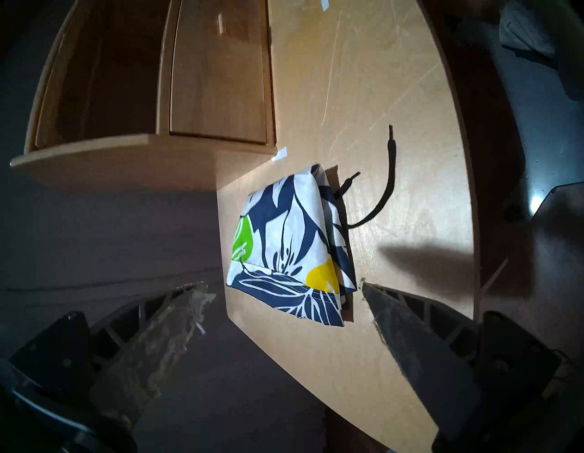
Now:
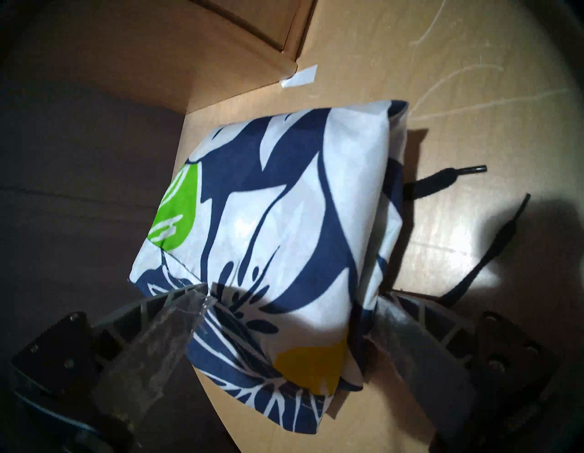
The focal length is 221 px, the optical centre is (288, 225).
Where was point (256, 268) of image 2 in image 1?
[287, 249]
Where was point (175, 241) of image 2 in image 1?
[246, 255]
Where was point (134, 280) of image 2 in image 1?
[230, 284]
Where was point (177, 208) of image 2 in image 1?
[243, 239]
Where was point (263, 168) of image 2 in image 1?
[276, 207]
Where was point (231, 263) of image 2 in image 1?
[276, 252]
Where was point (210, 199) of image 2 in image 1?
[257, 229]
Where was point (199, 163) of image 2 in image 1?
[247, 215]
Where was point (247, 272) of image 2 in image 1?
[284, 252]
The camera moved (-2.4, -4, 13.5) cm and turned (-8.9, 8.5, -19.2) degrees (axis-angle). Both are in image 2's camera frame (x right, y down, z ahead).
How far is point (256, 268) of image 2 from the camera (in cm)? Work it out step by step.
Same point in image 1: (287, 249)
Lens distortion: small
With the camera's turn undone = (287, 249) rotated by (8.9, -8.5, 19.2) degrees = (252, 208)
Parallax in y = 208 − 268 = -60 px
Pixels from centre = 208 − 225 = -17 px
Depth = (focal length × move down − pixels from centre × move ahead) / parallax = (221 × (-4) − (-17) × 13.5) / (-60) = (-884 − (-229.5)) / (-60) = -654.5 / (-60) = 10.9 cm
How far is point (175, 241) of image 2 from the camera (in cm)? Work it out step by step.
Same point in image 1: (246, 255)
Lens distortion: small
With the camera's turn undone = (246, 255) rotated by (8.9, -8.5, 19.2) degrees = (209, 200)
Parallax in y = 200 − 241 = -41 px
Pixels from centre = 200 − 225 = -25 px
Depth = (focal length × move down − pixels from centre × move ahead) / parallax = (221 × (-4) − (-25) × 13.5) / (-41) = (-884 − (-337.5)) / (-41) = -546.5 / (-41) = 13.3 cm
